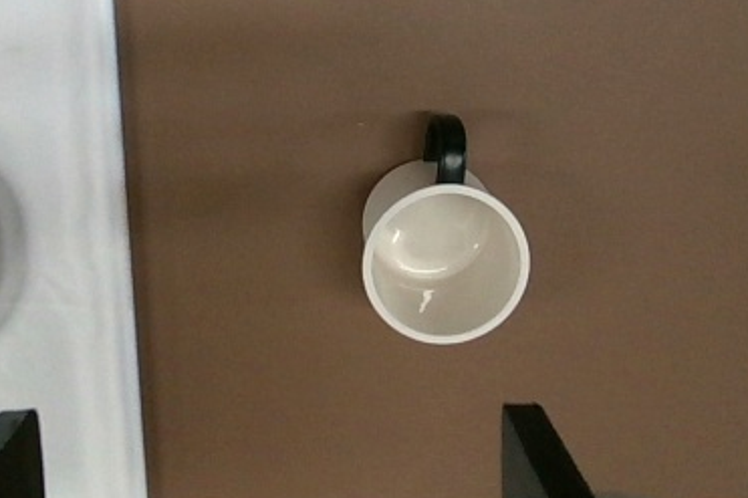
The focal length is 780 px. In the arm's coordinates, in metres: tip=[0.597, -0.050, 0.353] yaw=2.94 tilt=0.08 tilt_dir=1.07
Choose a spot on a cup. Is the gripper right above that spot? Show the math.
Cup: pixel (446, 249)
Going straight down, the gripper lands at: (314, 124)
Gap right in the image ≈ 0.087 m
Gap up in the image ≈ -0.085 m
Image right, in the arm's axes = (cos(yaw), sin(yaw)) = (cos(2.94), sin(2.94)) = (-0.980, 0.200)
Image up, in the arm's axes = (-sin(yaw), cos(yaw)) = (-0.200, -0.980)
Move = gap right × image right + gap up × image up = 0.087 × (-0.980, 0.200) + (-0.085) × (-0.200, -0.980) = (-0.068, 0.101) m
New position = tip + move = (0.597, -0.050) + (-0.068, 0.101) = (0.529, 0.051) m
Distance to move = √((-0.068)² + 0.101²) = 0.122 m
Lined up (within 0.02 m)? 0.122 ≥ 0.02, so no
